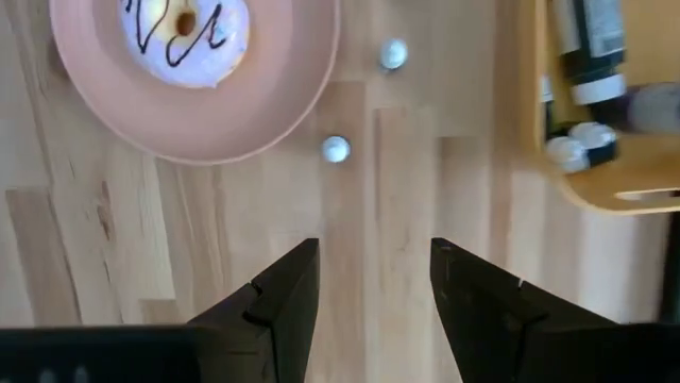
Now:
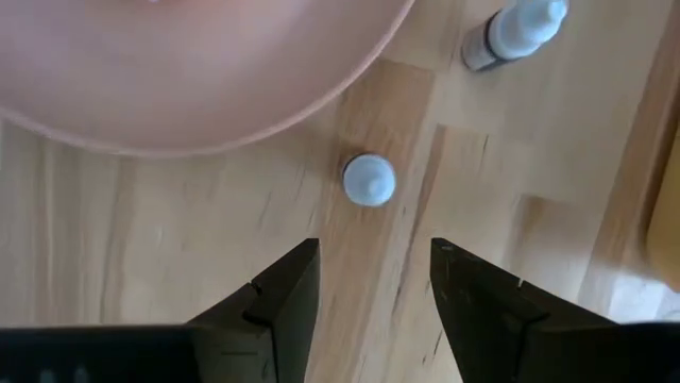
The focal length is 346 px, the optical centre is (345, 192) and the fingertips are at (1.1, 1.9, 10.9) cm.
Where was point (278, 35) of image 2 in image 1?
[273, 87]
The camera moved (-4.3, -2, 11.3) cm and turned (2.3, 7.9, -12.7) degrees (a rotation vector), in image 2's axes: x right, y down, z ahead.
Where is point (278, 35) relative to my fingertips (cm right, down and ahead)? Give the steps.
Same point in image 1: (273, 87)
Lens distortion: small
Without the rotation = (273, 87) rotated by (-2.3, -7.9, 12.7) degrees = (247, 80)
Disparity in y = 80 − 35 = 45 px
Pixels from centre = 80 − 192 = -112 px
Depth = (focal length × move down − pixels from centre × move ahead) ÷ disparity = (346 × (-2) − (-112) × 11.3) ÷ 45 = (-692 − (-1265.6)) ÷ 45 = 573.6 ÷ 45 = 12.7 cm
Right of the camera = (x − centre x) × depth ÷ focal length = (278 − 345) × 12.7 ÷ 346 = -2.5 cm
Down from the camera = (y − centre y) × depth ÷ focal length = (35 − 192) × 12.7 ÷ 346 = -5.8 cm
Offset = (right, down, depth) − fingertips = (-2.5, -5.8, 12.7) − (1.1, 1.9, 10.9) = (-3.6, -7.7, 1.8) cm
Between the fingers? no
